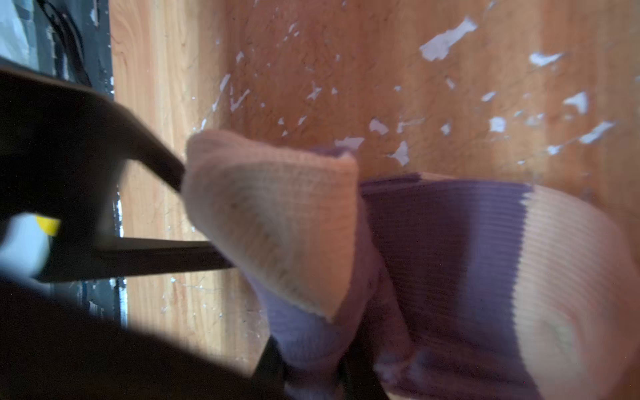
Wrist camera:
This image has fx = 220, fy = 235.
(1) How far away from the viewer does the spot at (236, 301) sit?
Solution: 0.137 m, roughly.
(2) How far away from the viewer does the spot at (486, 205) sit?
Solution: 0.083 m, roughly.
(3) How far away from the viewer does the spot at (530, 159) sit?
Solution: 0.082 m, roughly.
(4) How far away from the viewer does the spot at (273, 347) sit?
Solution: 0.069 m, roughly.
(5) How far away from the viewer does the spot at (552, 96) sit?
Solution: 0.079 m, roughly.
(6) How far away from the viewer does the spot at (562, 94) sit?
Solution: 0.078 m, roughly.
